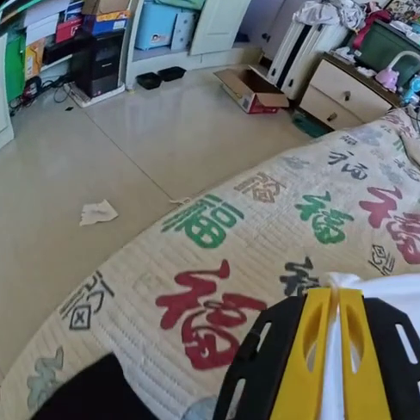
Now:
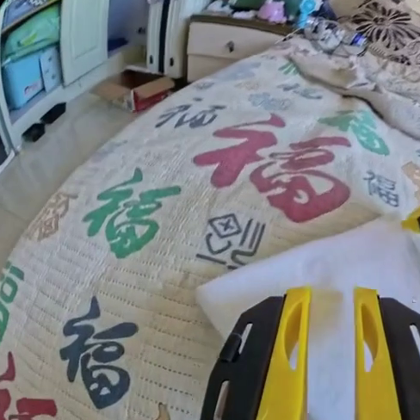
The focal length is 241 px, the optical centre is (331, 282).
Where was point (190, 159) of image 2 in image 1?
[357, 202]
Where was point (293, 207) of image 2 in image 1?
[407, 254]
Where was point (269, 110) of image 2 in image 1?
[392, 182]
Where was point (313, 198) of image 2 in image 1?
[416, 252]
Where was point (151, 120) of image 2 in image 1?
[324, 156]
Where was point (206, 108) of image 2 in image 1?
[358, 165]
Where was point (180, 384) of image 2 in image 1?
hidden
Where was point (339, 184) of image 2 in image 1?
out of view
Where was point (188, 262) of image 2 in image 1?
[362, 262]
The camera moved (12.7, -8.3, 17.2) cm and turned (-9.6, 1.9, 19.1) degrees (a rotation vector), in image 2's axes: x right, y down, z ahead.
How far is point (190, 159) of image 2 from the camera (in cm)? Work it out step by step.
Match in image 1: (357, 202)
Lens distortion: too large to triangulate
Depth by eye ≈ 22.0 cm
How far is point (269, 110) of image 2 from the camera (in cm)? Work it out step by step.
Match in image 1: (392, 182)
Lens distortion: too large to triangulate
Depth by eye ≈ 31.7 cm
